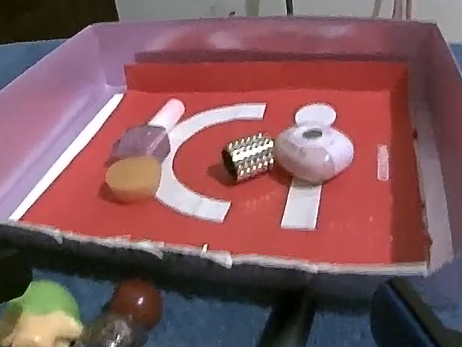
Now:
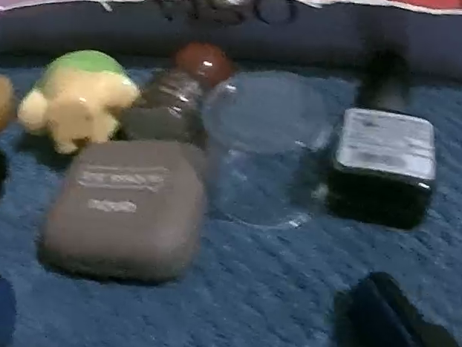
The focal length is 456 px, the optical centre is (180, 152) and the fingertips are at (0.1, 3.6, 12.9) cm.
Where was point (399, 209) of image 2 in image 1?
out of view
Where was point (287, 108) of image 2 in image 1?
out of view
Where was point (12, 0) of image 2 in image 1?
out of view
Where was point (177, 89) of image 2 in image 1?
[110, 338]
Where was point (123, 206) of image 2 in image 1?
out of view
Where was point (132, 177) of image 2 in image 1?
out of view
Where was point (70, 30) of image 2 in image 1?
[31, 243]
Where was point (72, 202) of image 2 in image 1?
out of view
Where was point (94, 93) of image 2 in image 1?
[47, 331]
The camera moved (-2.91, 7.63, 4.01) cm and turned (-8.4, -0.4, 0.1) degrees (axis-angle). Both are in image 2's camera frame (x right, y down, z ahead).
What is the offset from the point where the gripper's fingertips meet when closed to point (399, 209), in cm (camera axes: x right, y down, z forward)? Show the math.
Same point in image 1: out of view, so can't triangulate
Depth by eye ≈ 12.5 cm
Right of the camera ≈ 6.5 cm
Down from the camera ≈ 1.7 cm
From the fingertips = (right, down, depth) − fingertips = (6.5, 1.7, 12.5) − (0.1, 3.6, 12.9) = (6.4, -1.9, -0.4) cm
Between the fingers? no
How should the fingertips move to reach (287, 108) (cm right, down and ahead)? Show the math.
Same point in image 1: out of view, so can't triangulate
Depth by eye ≈ 13.3 cm
Right of the camera = (x − centre x) × depth / focal length = (287 − 180) × 13.3 / 456 = 3.1 cm
Down from the camera = (y − centre y) × depth / focal length = (108 − 152) × 13.3 / 456 = -1.3 cm
From the fingertips = (right, down, depth) − fingertips = (3.1, -1.3, 13.3) − (0.1, 3.6, 12.9) = (3.0, -4.9, 0.4) cm
Between the fingers? no
